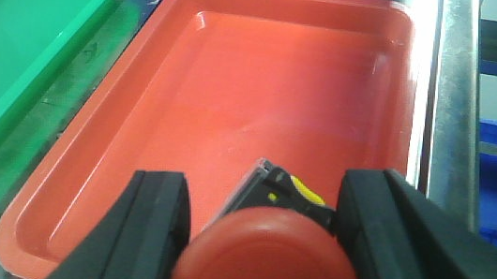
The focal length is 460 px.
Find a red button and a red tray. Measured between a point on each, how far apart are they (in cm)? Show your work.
Red button: pixel (261, 265), depth ≈ 8.4 cm
Red tray: pixel (275, 67), depth ≈ 44.1 cm
Offset in the image plane ≈ 4.8 cm
Depth offset = 44.1 - 8.4 = 35.7 cm
Distance = √(offset in the image plane² + depth offset²) = √(4.8² + 35.7²) = 36.0 cm
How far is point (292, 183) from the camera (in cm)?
13.3
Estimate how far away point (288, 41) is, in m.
0.464
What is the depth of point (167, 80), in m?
0.439
